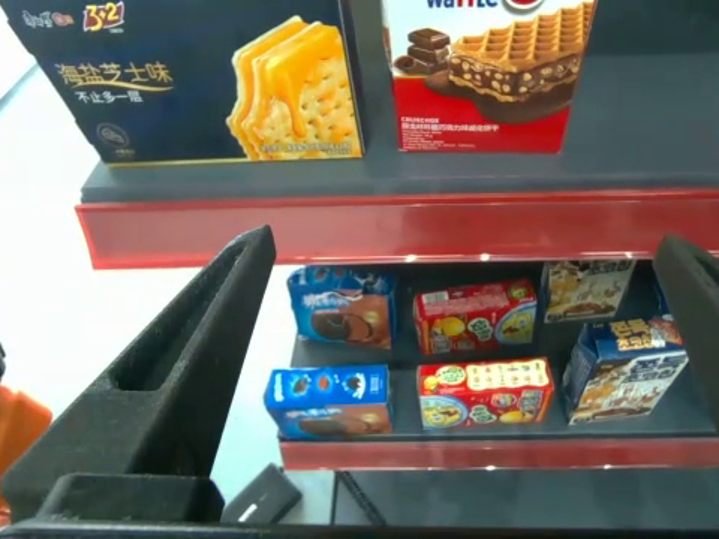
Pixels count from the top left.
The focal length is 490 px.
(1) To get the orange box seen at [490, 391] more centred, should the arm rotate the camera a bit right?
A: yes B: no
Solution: A
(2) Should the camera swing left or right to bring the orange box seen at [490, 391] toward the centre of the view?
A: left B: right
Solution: B
